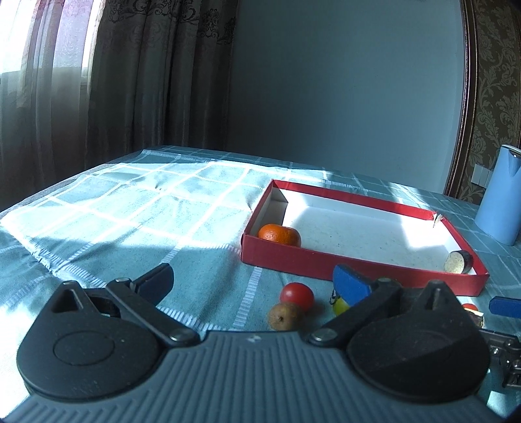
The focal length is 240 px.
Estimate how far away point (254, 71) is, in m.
1.187
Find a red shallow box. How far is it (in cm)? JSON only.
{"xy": [293, 257], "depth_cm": 22.4}
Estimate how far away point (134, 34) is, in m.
0.655
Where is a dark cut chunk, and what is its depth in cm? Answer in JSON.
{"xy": [459, 262], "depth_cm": 22.5}
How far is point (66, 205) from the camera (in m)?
0.293
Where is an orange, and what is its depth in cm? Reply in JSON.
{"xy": [279, 235], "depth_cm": 23.5}
